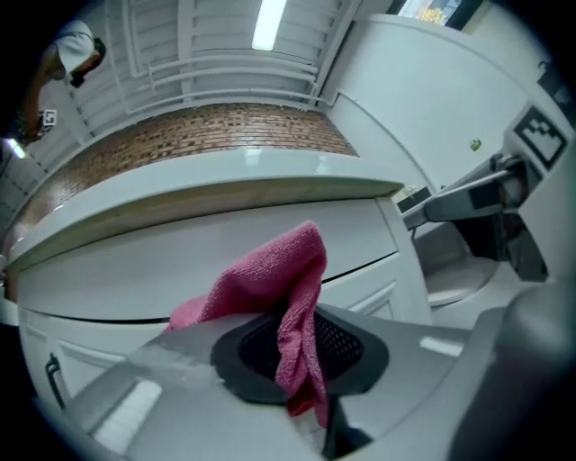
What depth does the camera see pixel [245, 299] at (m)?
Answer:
0.089 metres
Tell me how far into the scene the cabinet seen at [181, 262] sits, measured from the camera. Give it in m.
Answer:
0.101 metres
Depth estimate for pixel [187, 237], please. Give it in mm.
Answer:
109 millimetres
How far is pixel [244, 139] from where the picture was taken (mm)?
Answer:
837 millimetres
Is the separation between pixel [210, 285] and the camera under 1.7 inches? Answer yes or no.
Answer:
No
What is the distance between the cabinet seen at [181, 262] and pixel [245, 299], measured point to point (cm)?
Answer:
7.0 centimetres
